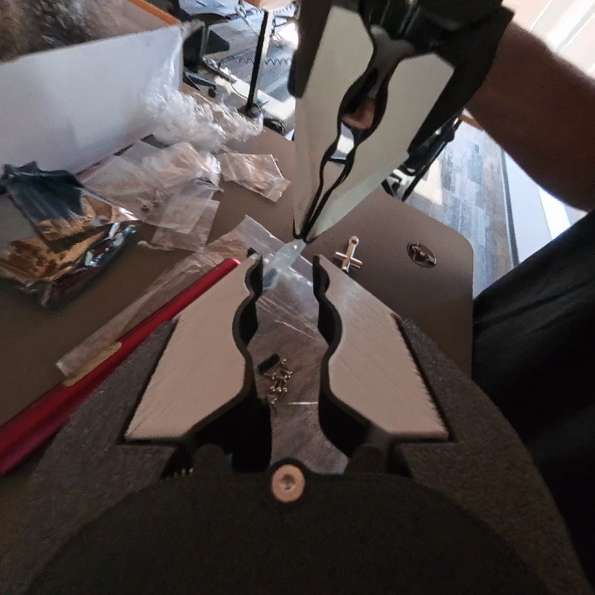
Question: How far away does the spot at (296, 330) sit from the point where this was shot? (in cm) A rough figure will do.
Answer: 23

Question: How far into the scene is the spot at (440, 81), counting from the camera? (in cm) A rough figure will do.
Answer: 14

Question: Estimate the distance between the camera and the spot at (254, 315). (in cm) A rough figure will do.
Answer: 11

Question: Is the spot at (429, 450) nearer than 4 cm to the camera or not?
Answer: No

